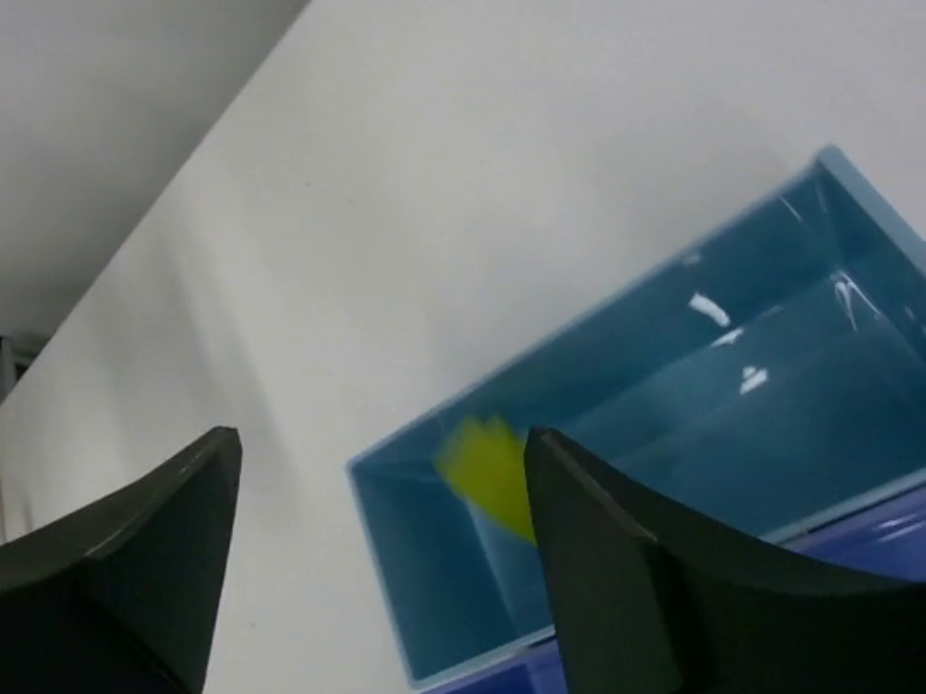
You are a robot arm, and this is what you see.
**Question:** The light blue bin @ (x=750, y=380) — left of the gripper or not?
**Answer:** no

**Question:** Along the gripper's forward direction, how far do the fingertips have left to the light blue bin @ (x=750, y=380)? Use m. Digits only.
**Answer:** 0.053

